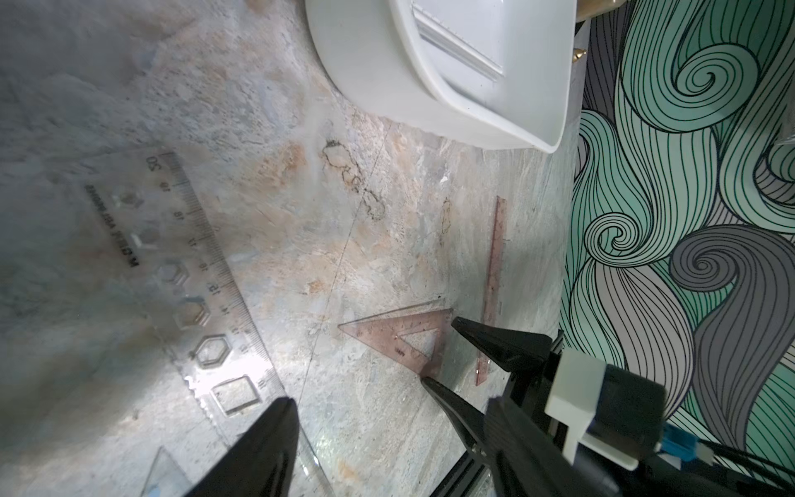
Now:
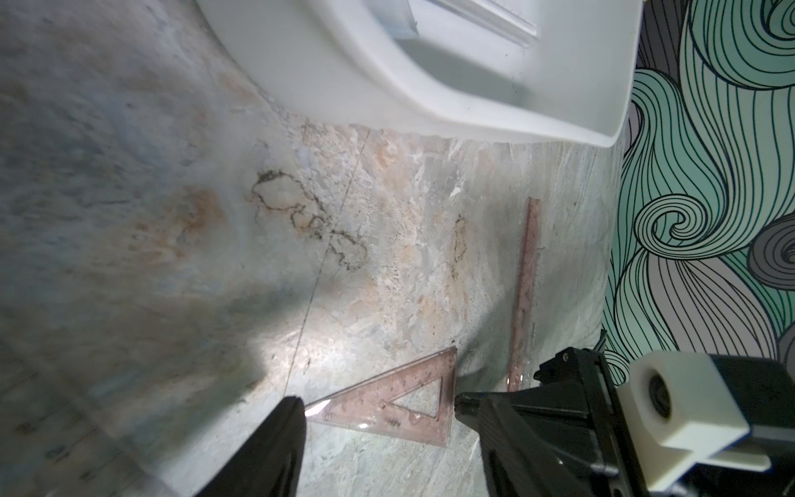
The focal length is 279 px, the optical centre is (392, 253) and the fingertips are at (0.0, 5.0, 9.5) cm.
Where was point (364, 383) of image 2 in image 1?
[384, 315]
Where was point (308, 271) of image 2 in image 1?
[349, 213]
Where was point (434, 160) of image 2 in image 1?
[430, 152]
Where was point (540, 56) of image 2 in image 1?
[506, 88]
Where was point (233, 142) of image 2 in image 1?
[315, 118]
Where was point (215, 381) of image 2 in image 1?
[292, 273]
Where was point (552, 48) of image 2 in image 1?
[515, 82]
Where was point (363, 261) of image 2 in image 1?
[382, 216]
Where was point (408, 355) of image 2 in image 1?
[407, 296]
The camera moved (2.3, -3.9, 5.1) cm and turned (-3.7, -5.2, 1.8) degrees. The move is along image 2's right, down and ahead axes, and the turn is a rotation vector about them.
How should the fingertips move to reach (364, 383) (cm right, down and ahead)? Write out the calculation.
In image 1: (384, 315)
Lens distortion: small
With the camera's turn undone = (384, 315) rotated by (3.7, 5.2, -1.8) degrees = (411, 296)
Parallax in y = 296 - 383 = -87 px
Pixels from centre = 296 - 253 = 43 px
Depth = (focal length × move down - pixels from centre × move ahead) / parallax = (279 × (-3.9) - 43 × 5.1) / (-87) = (-1088.1 - 219.3) / (-87) = -1307.4 / (-87) = 15.0 cm
Right of the camera ≈ -1.5 cm
Down from the camera ≈ 6.6 cm
Offset = (right, down, depth) - fingertips = (-1.5, 6.6, 15.0) - (0.0, 5.0, 9.5) = (-1.5, 1.6, 5.5) cm
Would the fingertips close on that exact spot? no
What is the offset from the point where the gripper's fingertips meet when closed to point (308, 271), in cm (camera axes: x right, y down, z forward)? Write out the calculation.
In image 1: (349, 213)
Lens distortion: small
With the camera's turn undone = (349, 213) rotated by (3.7, 5.2, -1.8) degrees = (373, 196)
Parallax in y = 196 - 271 = -75 px
Pixels from centre = 196 - 253 = -57 px
Depth = (focal length × move down - pixels from centre × move ahead) / parallax = (279 × (-3.9) - (-57) × 5.1) / (-75) = (-1088.1 - (-290.7)) / (-75) = -797.4 / (-75) = 10.6 cm
Right of the camera = (x - centre x) × depth / focal length = (308 - 392) × 10.6 / 279 = -3.2 cm
Down from the camera = (y - centre y) × depth / focal length = (271 - 253) × 10.6 / 279 = 0.7 cm
Offset = (right, down, depth) - fingertips = (-3.2, 0.7, 10.6) - (0.0, 5.0, 9.5) = (-3.2, -4.3, 1.1) cm
Would the fingertips close on that exact spot? no
